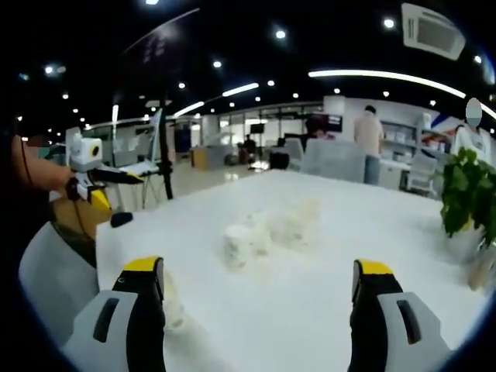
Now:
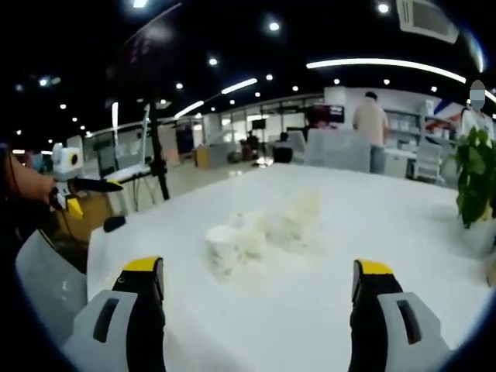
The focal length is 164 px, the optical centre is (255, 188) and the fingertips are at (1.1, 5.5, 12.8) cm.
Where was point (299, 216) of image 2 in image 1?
[300, 220]
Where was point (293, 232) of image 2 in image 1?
[296, 233]
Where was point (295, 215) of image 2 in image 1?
[297, 219]
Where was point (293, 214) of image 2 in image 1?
[295, 217]
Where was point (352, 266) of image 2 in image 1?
[352, 266]
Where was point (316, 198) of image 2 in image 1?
[315, 205]
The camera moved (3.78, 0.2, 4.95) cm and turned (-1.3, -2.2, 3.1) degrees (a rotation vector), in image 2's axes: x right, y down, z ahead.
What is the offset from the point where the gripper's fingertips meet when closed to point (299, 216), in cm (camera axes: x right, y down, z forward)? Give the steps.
Same point in image 1: (300, 220)
Lens distortion: too large to triangulate
Depth by eye: about 27.0 cm
Right of the camera: about 7.4 cm
Down from the camera: about 4.8 cm
From the fingertips = (right, down, depth) - fingertips = (7.4, 4.8, 27.0) - (1.1, 5.5, 12.8) = (6.3, -0.7, 14.2) cm
Between the fingers? no
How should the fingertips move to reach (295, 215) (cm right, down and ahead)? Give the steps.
Same point in image 1: (297, 219)
Lens distortion: too large to triangulate
Depth by eye: about 27.4 cm
Right of the camera: about 6.8 cm
Down from the camera: about 4.7 cm
From the fingertips = (right, down, depth) - fingertips = (6.8, 4.7, 27.4) - (1.1, 5.5, 12.8) = (5.7, -0.8, 14.6) cm
Between the fingers? no
